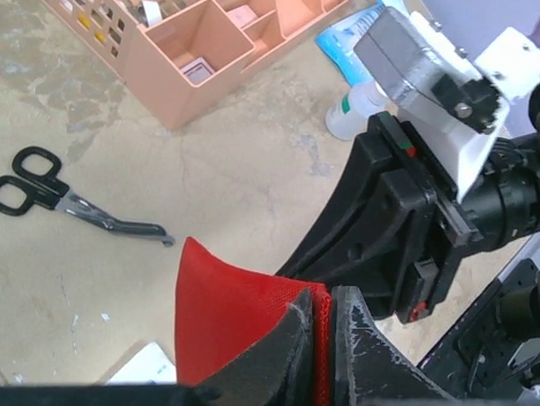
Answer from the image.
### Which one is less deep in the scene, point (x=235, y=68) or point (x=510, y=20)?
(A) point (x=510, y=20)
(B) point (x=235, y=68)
(B) point (x=235, y=68)

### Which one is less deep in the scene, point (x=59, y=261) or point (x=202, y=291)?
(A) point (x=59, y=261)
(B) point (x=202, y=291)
(B) point (x=202, y=291)

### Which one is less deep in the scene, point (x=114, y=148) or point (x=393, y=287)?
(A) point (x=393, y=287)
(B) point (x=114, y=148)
(A) point (x=393, y=287)

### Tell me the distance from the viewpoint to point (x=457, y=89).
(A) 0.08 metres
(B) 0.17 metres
(B) 0.17 metres

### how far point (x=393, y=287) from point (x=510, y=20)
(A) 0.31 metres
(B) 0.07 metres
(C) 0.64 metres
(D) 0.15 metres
(C) 0.64 metres

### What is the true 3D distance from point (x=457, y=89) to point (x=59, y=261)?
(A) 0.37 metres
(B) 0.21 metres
(A) 0.37 metres

